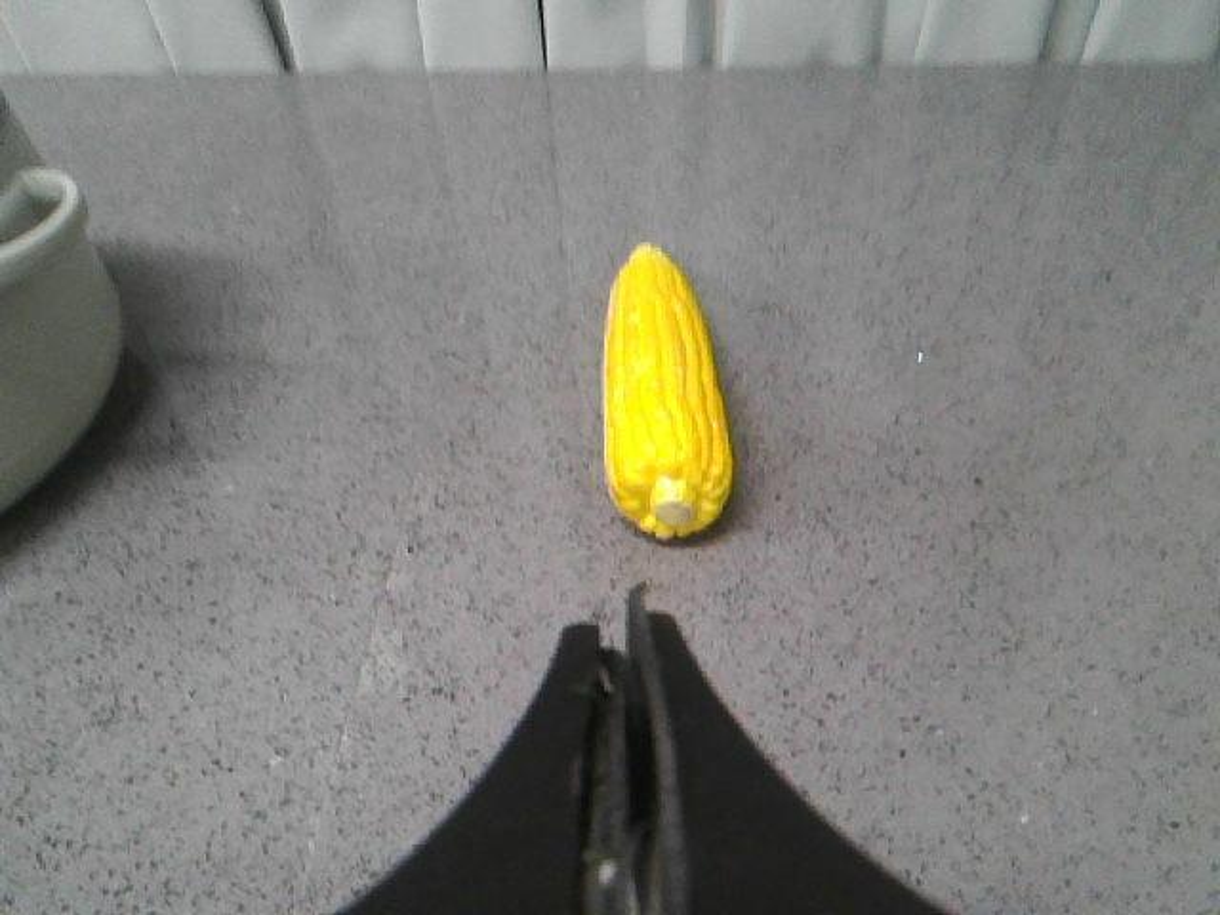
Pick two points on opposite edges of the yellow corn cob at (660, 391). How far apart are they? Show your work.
Real span ≈ 4.7 cm
Edges: (605, 391), (719, 391)
Apparent span = 719 - 605 = 114 px
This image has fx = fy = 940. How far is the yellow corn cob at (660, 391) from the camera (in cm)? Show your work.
Distance = focal length × real span / apparent span = 940 × 4.7 / 114 = 38.8 cm
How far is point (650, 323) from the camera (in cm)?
40.6
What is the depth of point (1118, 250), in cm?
50.9
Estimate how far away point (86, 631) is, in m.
0.357
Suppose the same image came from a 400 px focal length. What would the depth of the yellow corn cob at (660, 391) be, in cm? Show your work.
Distance = focal length × real span / apparent span = 400 × 4.7 / 114 = 16.5 cm
